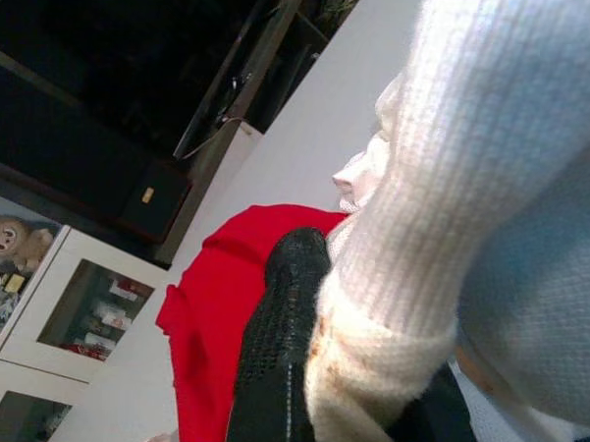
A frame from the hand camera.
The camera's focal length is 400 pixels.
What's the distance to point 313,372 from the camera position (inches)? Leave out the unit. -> 2
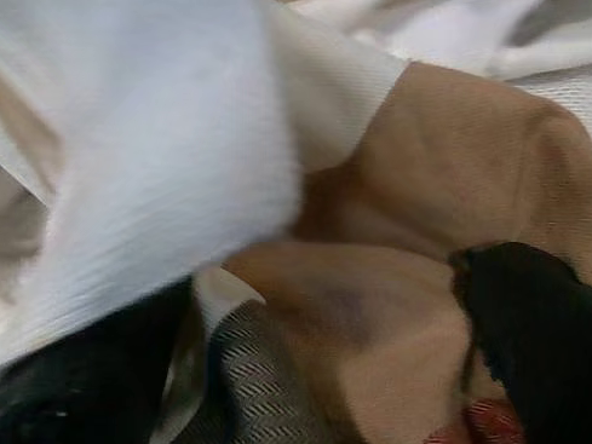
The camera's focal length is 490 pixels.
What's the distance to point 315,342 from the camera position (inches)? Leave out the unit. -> 4
